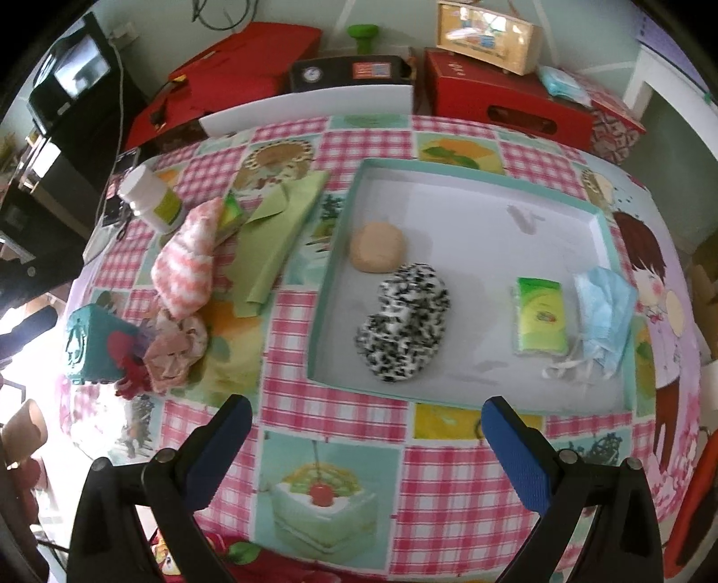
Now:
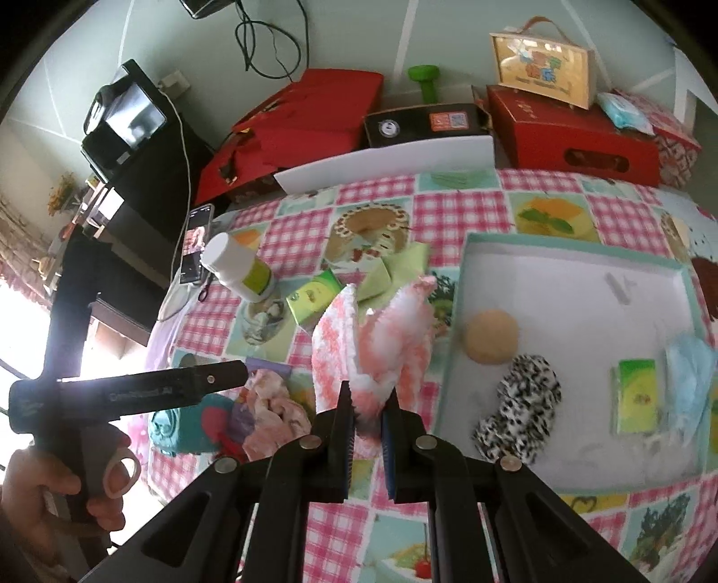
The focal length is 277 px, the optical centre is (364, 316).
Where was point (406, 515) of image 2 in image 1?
[295, 431]
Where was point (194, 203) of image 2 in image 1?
[122, 150]
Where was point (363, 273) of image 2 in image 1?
[262, 198]
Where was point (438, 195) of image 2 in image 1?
[347, 132]
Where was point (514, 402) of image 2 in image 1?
[392, 300]
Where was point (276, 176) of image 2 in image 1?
[201, 120]
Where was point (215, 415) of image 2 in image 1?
[121, 341]
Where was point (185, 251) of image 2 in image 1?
[109, 195]
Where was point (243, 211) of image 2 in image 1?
[166, 154]
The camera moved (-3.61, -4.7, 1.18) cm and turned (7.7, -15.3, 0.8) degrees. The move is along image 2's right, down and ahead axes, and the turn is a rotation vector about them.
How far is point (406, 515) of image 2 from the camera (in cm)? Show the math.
Match in image 1: (295, 431)
Lens distortion: too large to triangulate
Estimated depth ≈ 18.7 cm
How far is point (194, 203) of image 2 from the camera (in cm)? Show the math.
Match in image 1: (122, 150)
Lens distortion: too large to triangulate
Estimated depth ≈ 59.1 cm
